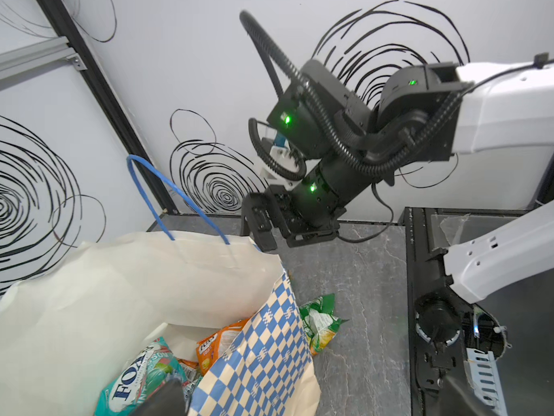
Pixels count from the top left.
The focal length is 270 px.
**How far should I advance the hand so its fingertips are level with the green snack packet at <320, 323> (inches)?**
11.2

**How much approach distance remains between the fingertips and the orange packet at <215, 344> (inches)?**
8.6

**Relative to where the hand is now, is the teal snack packet at <155, 366> left or right?**
left

**Left/right offset of the orange packet at <215, 344> with respect to the end effector (inches)? Use signs: + is right.**
-5.4

**If we only count the gripper's forward direction, how far is the teal snack packet at <155, 366> from the fingertips (inches)?**
8.1

**Relative to my fingertips, how far to the side is the green snack packet at <320, 323> (inches)? Use signs: + is right.**
0.6

